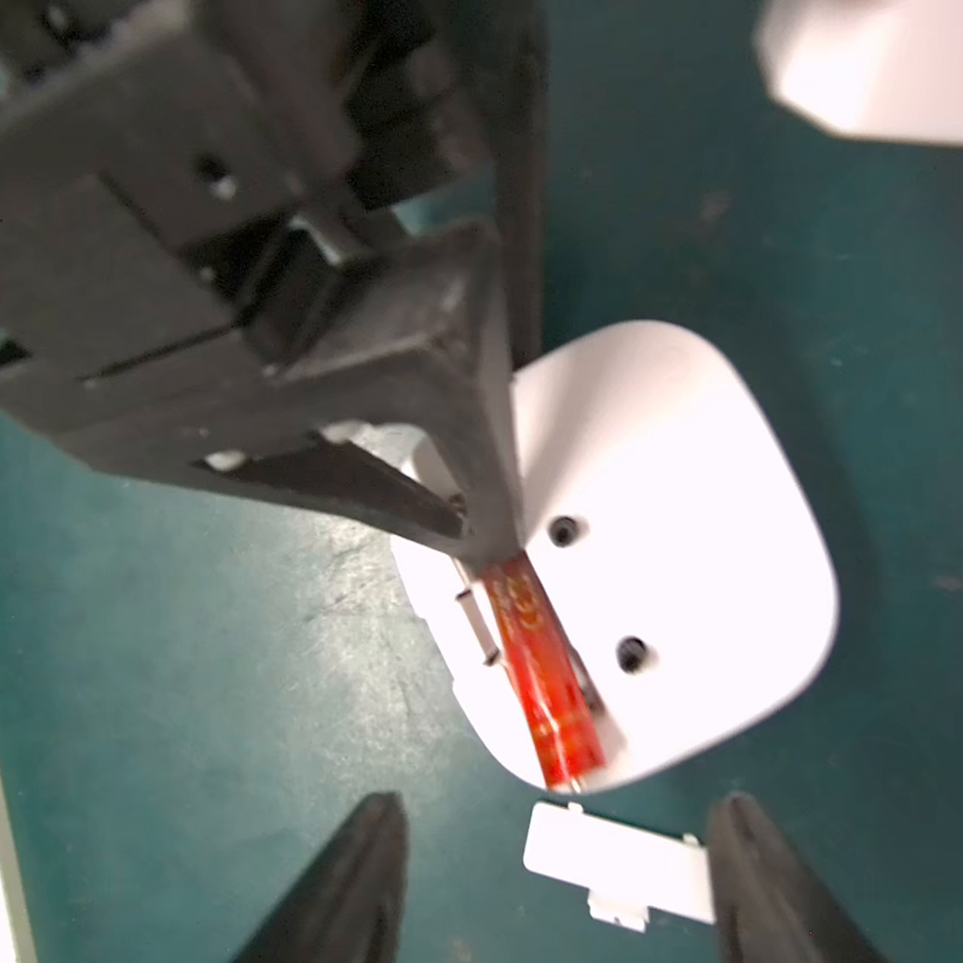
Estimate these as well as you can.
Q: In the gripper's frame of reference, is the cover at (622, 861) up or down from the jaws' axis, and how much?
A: down: 7.8 centimeters
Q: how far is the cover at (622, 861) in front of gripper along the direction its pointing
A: 4.9 centimeters
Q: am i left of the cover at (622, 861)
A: yep
